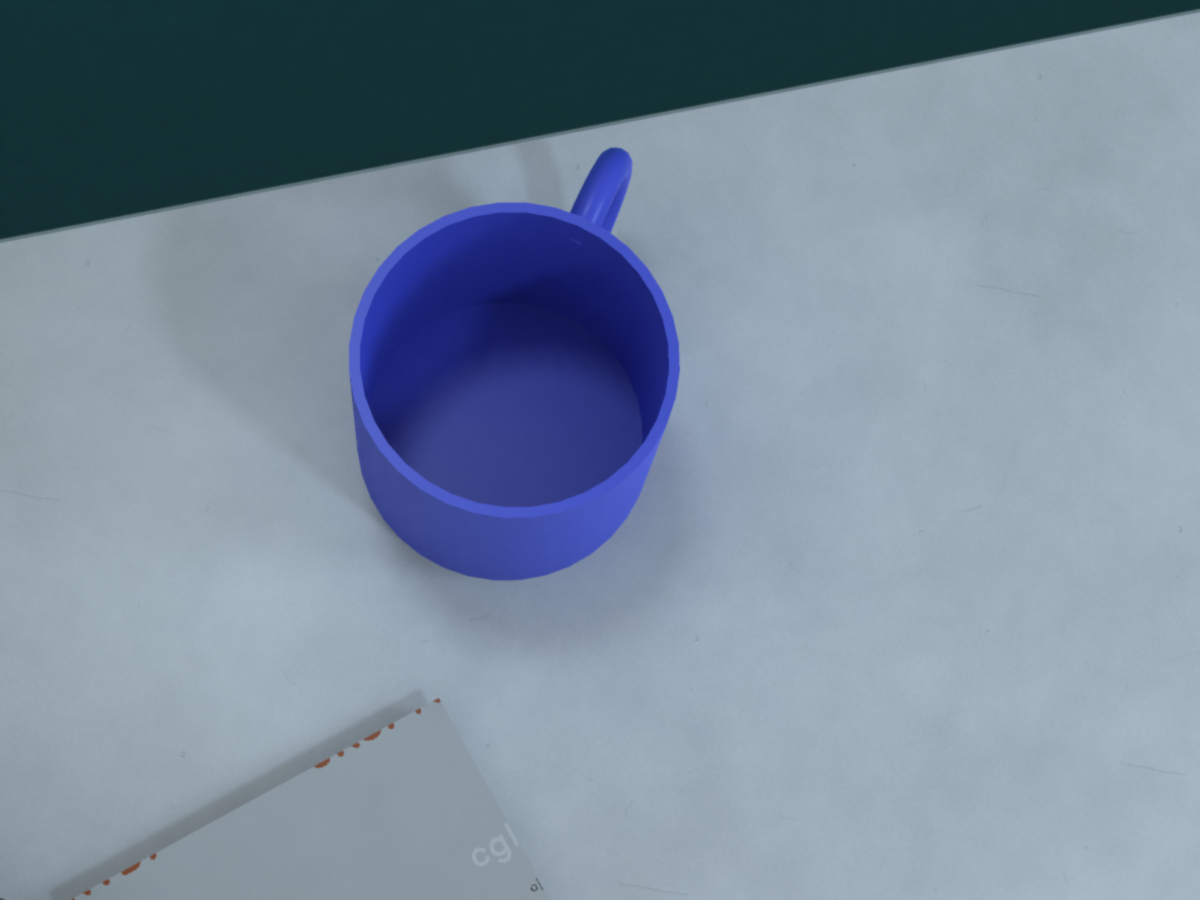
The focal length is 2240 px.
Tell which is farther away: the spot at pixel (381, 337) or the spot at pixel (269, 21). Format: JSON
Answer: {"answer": "spot at pixel (269, 21)"}
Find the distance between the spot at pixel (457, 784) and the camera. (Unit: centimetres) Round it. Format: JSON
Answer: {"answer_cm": 66}
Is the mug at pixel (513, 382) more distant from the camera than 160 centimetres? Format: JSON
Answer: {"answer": false}
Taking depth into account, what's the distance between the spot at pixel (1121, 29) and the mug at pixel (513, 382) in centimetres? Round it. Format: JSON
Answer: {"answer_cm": 24}
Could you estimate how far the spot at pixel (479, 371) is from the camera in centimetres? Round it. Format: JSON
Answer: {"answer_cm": 70}
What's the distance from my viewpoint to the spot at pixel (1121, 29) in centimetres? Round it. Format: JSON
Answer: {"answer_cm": 75}
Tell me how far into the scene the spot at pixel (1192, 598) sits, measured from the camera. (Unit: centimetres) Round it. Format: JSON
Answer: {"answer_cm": 70}
